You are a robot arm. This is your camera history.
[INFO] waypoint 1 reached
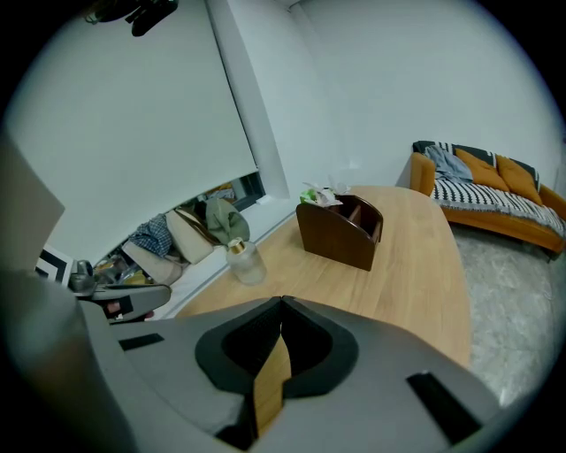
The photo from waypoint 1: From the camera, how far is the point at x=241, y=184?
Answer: 1118 millimeters
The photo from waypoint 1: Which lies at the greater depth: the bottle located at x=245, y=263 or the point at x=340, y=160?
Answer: the point at x=340, y=160
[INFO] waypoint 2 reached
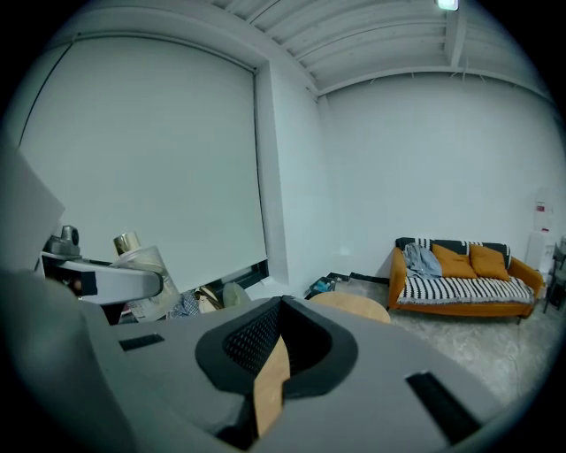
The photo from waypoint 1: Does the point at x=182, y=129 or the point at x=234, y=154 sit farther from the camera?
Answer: the point at x=234, y=154
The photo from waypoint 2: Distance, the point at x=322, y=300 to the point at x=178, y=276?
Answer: 909 millimeters
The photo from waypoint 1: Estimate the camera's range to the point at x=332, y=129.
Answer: 1173 millimeters
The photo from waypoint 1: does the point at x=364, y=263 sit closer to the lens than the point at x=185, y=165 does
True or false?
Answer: true
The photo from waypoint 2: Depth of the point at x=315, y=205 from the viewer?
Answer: 1373 millimeters
